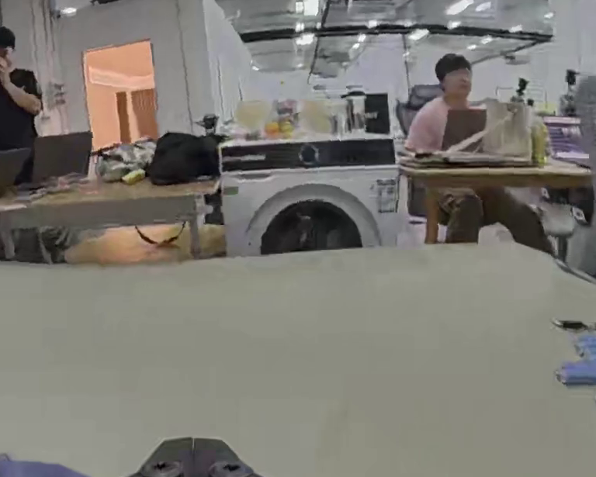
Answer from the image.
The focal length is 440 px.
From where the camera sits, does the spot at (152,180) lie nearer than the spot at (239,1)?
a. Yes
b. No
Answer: a
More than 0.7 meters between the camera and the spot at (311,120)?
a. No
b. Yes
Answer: b
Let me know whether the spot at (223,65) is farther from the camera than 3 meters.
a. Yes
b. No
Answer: a
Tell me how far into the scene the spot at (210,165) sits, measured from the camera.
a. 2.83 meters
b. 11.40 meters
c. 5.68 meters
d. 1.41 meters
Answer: d
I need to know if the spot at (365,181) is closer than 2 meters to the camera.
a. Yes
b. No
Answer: a
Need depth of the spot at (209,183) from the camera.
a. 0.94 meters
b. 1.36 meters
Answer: b
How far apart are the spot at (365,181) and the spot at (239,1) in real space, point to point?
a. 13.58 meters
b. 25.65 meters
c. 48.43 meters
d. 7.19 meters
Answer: d
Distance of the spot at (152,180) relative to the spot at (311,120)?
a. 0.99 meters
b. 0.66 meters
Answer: b
